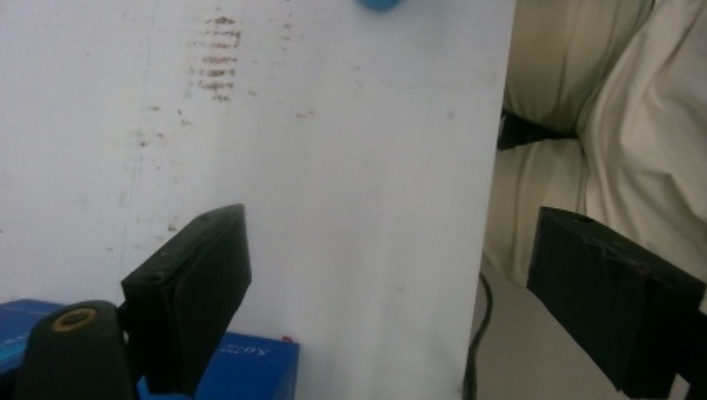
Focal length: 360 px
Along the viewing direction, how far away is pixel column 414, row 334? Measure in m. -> 0.297 meters
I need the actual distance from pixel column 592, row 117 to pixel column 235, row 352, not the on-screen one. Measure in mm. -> 420 millimeters
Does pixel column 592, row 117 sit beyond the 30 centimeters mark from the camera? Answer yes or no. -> yes
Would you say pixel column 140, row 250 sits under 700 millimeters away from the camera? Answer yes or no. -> yes
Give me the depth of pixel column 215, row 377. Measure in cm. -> 24.4 centimeters
